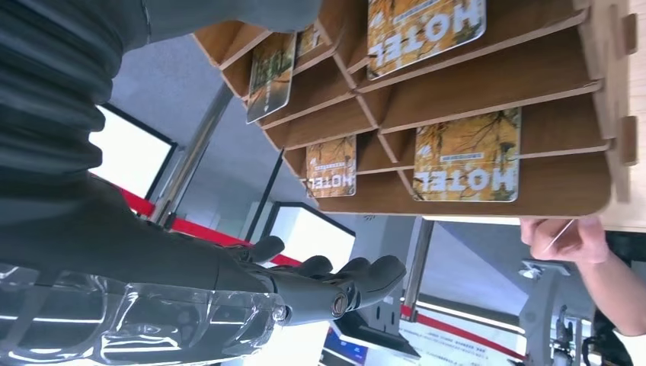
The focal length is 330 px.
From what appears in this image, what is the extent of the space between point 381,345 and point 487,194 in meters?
1.211

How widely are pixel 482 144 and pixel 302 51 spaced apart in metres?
0.113

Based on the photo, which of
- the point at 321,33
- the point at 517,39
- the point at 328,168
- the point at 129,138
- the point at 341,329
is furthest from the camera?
the point at 129,138

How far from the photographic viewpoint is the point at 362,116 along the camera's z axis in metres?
0.201

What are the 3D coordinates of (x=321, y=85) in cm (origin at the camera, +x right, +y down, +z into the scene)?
(-0.1, -6.4, 20.7)

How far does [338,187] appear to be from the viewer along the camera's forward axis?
0.761 ft

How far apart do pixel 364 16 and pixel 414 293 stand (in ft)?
6.291

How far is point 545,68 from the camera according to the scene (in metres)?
0.129

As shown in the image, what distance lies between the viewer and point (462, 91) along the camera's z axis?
0.509 ft

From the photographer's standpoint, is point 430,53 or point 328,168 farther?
point 328,168

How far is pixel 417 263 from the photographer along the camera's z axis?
2.006 metres

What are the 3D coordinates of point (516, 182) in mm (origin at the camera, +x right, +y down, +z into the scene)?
(86, -2, 145)

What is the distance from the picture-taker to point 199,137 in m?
1.301

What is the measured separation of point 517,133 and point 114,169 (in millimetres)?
3350

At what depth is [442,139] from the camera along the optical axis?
0.175 meters

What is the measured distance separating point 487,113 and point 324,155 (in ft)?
0.389

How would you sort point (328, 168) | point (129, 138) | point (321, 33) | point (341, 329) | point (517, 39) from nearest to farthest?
point (517, 39) < point (321, 33) < point (328, 168) < point (341, 329) < point (129, 138)

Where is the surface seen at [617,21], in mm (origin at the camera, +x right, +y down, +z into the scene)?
(132, -74, 146)

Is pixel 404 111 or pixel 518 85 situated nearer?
pixel 518 85

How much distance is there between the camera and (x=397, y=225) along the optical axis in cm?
160.3

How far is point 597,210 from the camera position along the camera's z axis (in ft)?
0.460

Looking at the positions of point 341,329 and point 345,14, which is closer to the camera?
point 345,14

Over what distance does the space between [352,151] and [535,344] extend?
11.757 feet
